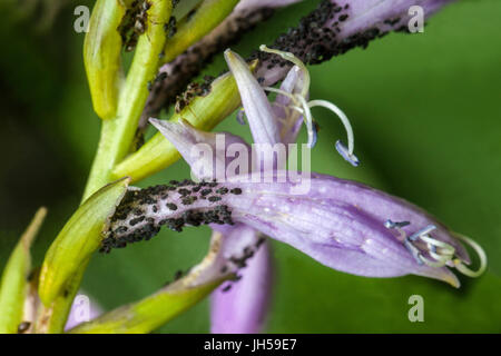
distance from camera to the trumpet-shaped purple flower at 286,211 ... 12.4cm
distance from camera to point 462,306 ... 16.7cm
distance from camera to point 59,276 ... 12.7cm
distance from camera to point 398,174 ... 17.2cm
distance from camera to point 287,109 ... 13.4cm
